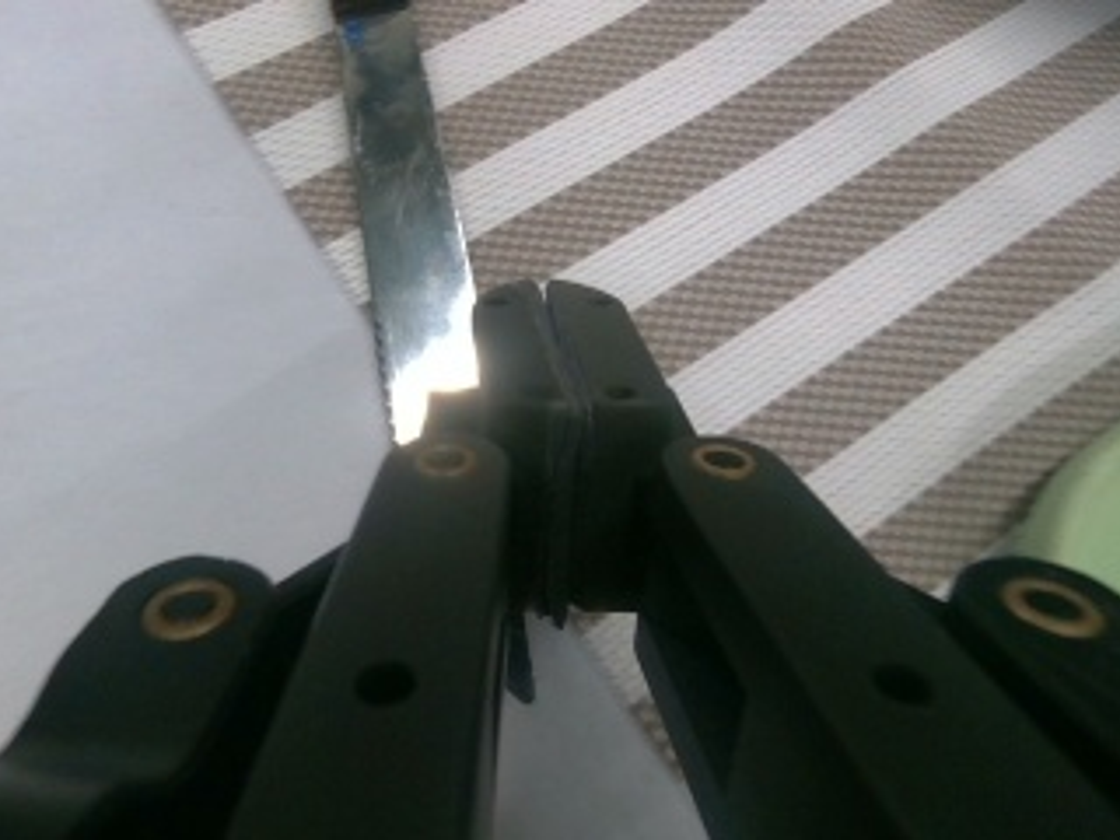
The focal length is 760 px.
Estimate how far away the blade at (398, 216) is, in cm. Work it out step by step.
Actual size ≈ 1.4 cm
Opposite edges: (358, 222), (451, 210)
Apparent size = √((451 - 358)² + (222 - 210)²) = 94 px
Distance from the camera = focal length · actual size / apparent size = 760 · 1.4 / 94 = 11.3 cm
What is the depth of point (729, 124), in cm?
12.2
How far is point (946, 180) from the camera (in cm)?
12.1
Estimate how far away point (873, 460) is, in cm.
10.9
